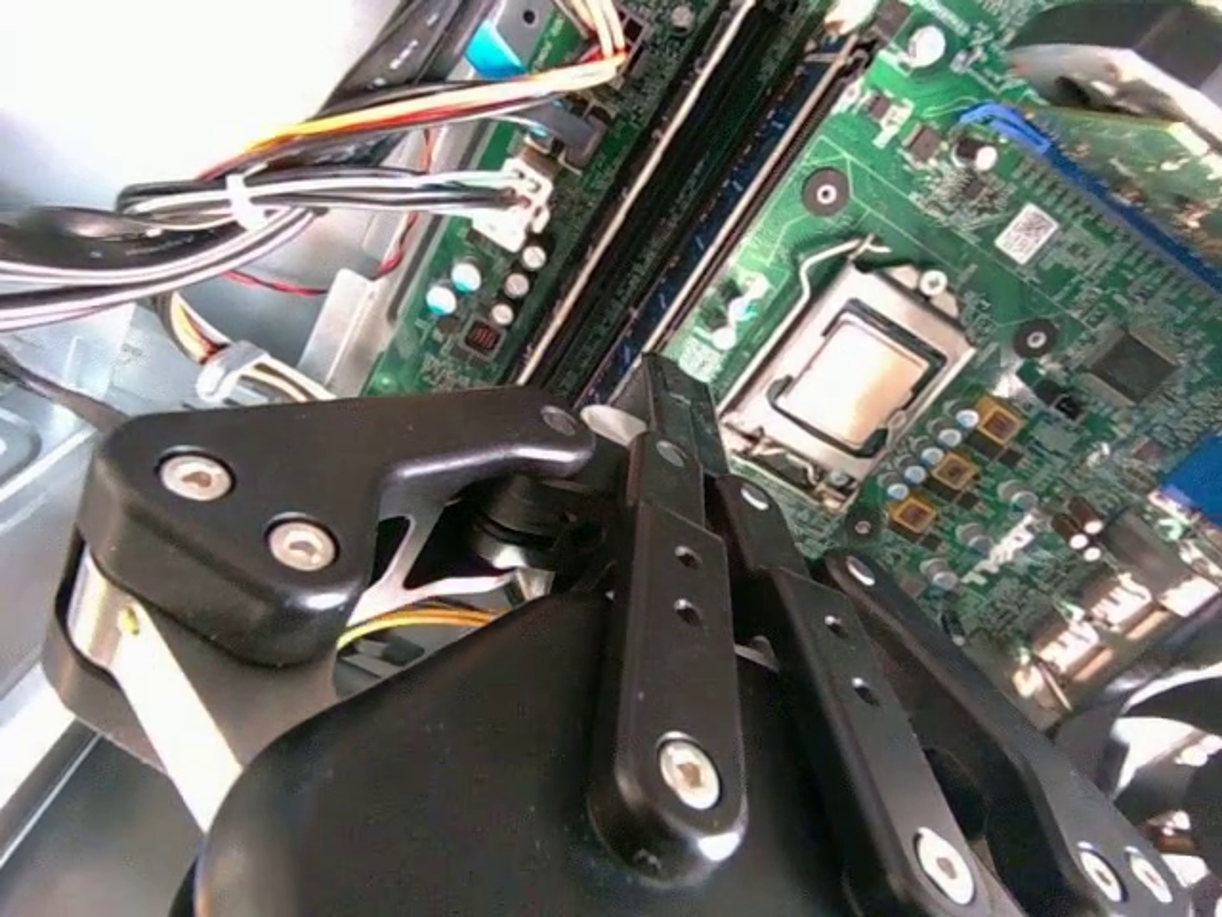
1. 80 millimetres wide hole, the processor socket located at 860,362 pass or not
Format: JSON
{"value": true}
